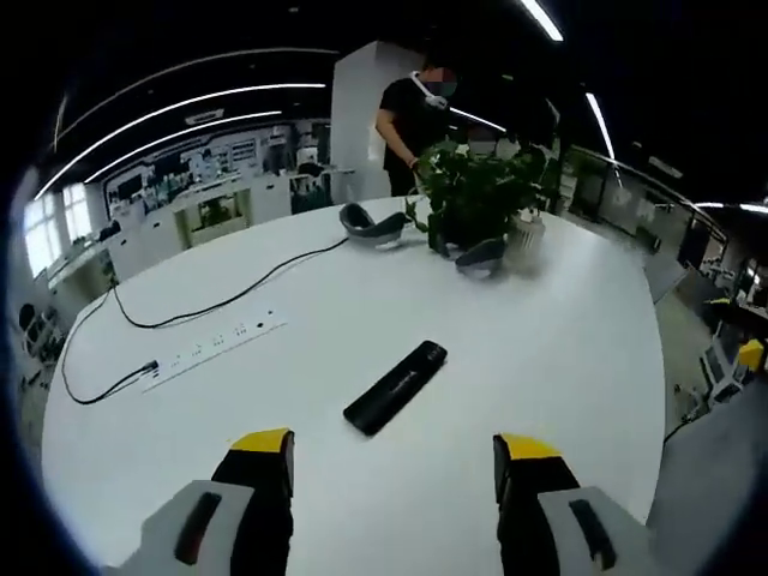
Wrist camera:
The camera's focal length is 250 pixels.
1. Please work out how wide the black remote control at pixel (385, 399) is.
3.9 cm
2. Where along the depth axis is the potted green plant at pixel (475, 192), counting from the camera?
Its depth is about 47.4 cm.
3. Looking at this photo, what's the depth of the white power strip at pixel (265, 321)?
I'd say 36.4 cm.
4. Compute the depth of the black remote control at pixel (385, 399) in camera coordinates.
The camera is 25.4 cm from the black remote control at pixel (385, 399).
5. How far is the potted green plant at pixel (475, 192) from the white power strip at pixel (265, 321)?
approx 46.9 cm
